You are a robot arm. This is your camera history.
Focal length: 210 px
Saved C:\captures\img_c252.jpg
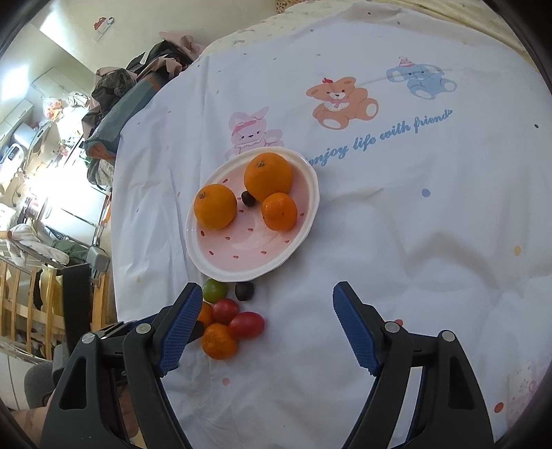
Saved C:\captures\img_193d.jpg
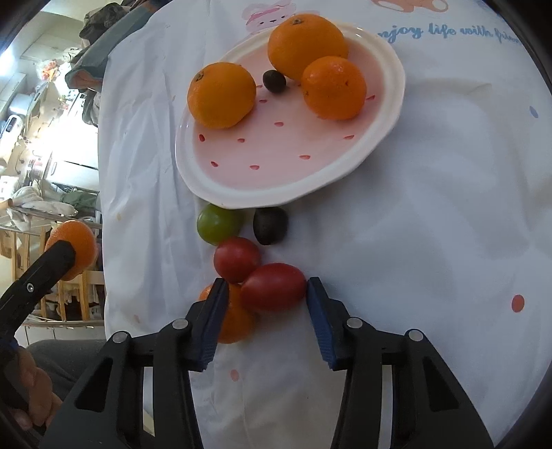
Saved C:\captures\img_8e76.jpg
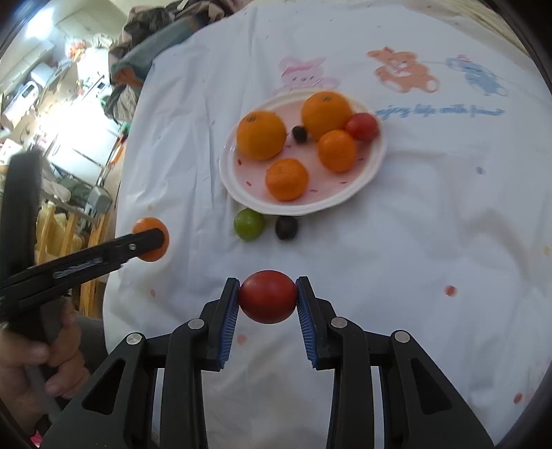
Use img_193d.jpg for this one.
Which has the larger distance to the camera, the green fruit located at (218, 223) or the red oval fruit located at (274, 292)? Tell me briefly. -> The green fruit, it's more distant.
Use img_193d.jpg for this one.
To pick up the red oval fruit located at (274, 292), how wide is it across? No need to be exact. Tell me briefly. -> 4 centimetres
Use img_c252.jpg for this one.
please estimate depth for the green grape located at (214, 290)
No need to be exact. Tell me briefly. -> The depth is 24 centimetres.
